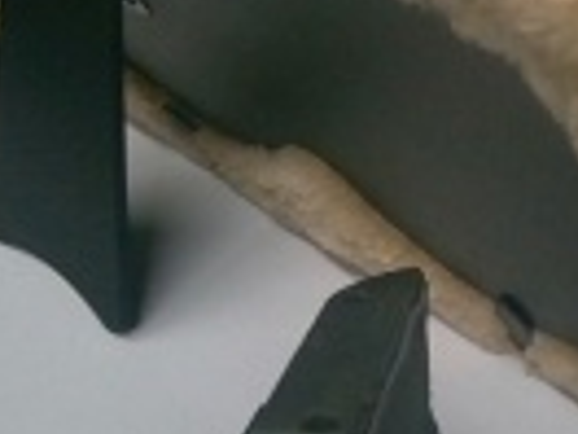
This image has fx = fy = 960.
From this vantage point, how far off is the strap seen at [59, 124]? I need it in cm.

Estimated at 22.1 cm.

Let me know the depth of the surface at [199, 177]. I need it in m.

0.247 m, roughly.

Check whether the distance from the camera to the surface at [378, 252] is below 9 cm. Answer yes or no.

no

